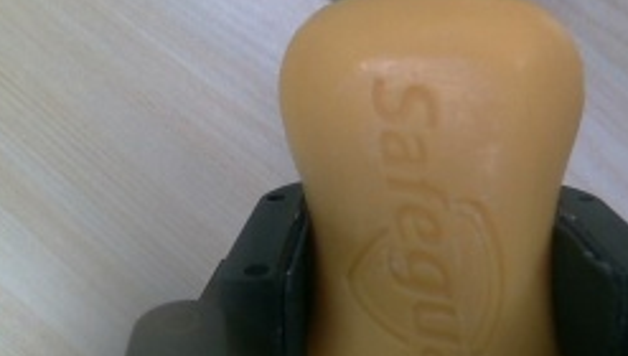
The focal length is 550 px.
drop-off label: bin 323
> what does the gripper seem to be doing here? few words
grasping or holding the orange item
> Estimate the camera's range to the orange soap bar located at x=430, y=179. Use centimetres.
7.4 centimetres.
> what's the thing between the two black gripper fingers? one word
Soap
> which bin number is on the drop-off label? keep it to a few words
bin 323
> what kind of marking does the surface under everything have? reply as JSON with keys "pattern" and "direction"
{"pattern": "wood grain", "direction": "diagonal"}
